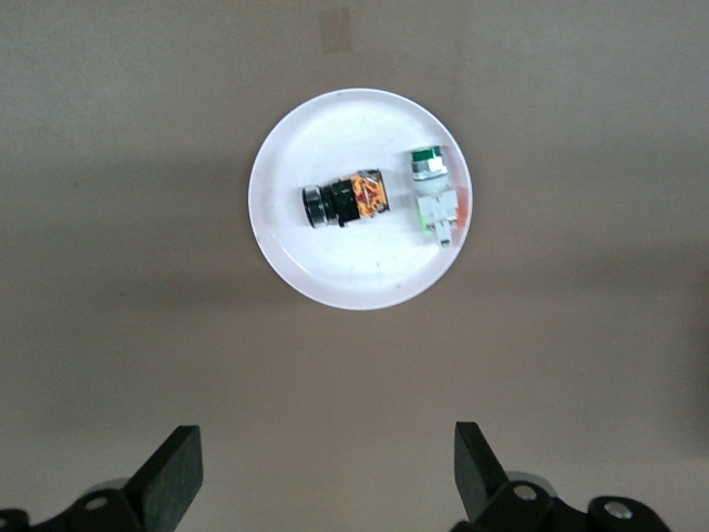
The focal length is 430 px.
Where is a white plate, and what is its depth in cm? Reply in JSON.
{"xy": [374, 263], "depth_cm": 39.2}
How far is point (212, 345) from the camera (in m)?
0.421
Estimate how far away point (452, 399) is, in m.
0.445
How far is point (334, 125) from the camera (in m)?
0.349
